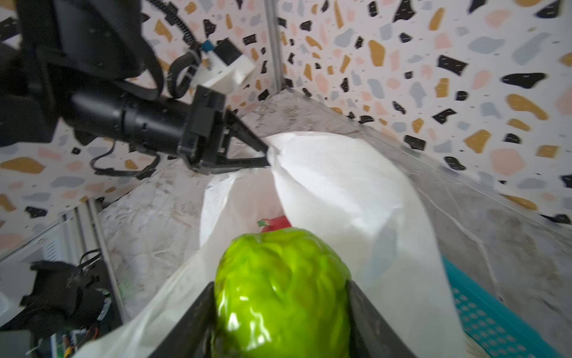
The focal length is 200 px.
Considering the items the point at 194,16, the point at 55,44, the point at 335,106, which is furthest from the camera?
the point at 335,106

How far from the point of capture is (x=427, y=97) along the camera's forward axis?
1.531 ft

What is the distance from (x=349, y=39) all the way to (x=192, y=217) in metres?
0.592

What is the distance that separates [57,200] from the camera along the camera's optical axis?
53.1 centimetres

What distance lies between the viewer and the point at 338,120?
2.134 ft

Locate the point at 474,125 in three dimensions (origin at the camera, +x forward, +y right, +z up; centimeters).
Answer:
(43.0, 41.6, 10.4)

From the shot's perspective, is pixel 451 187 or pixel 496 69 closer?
pixel 496 69

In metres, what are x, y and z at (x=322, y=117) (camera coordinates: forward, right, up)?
(0.664, 0.136, 0.183)

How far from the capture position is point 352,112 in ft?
2.124

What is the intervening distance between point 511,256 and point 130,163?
0.934 meters

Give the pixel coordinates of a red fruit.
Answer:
[276, 224]

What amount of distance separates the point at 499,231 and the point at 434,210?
113mm

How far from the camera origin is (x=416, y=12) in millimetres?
397

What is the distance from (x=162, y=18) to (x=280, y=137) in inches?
19.94

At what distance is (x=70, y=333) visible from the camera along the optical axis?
37.4cm

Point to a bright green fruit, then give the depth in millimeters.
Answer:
[281, 272], 72 millimeters

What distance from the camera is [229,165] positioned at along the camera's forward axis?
0.720ft

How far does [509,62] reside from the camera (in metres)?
0.343

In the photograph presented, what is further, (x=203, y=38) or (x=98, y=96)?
(x=203, y=38)
